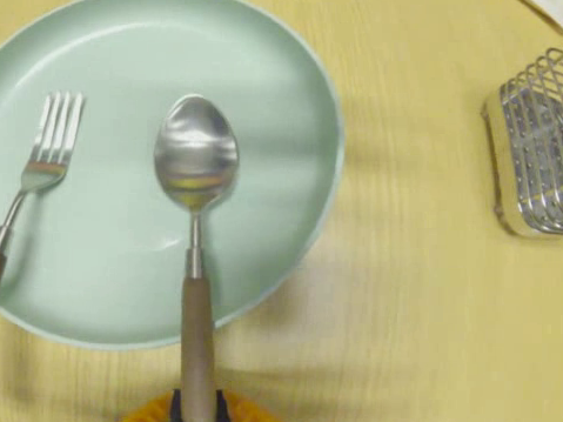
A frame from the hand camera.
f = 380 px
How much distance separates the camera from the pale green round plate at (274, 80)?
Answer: About 18.2 centimetres.
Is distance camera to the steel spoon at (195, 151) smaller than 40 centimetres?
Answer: Yes.
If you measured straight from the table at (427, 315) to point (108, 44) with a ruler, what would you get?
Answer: About 23.8 centimetres.
